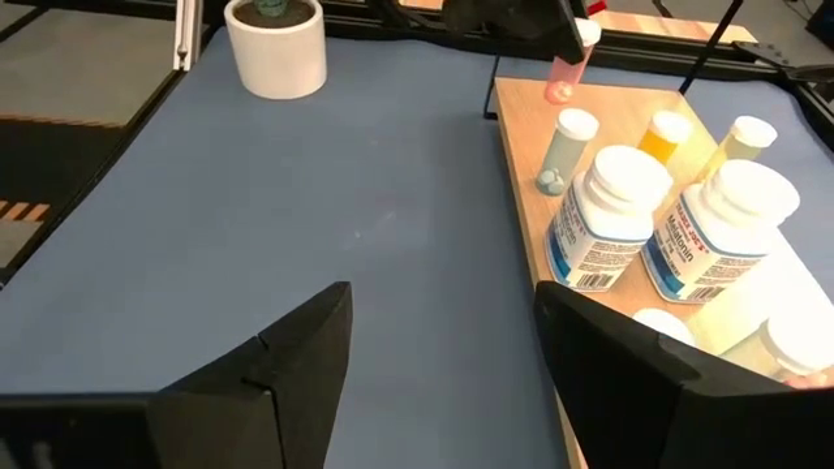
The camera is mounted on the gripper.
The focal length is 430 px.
Does the yellow bottle at (670, 128) need to be pushed right or left to be horizontally centred in the photo? left
The white cap at (577, 124) is the target. Which way does the white-capped medicine bottle at (710, 241) have to move in the image to reach it, right or left? left
Express, in the camera's frame, the shift needed to bring the small bottle at (601, 227) to the location of the yellow bottle at (670, 128): left/right, up/down, forward/back. Measure in centimeters. right 7 cm, then up 7 cm, then forward 6 cm
The white cap at (577, 124) won't move. To reach it, does the white-capped medicine bottle at (710, 241) go up or down in the image? up
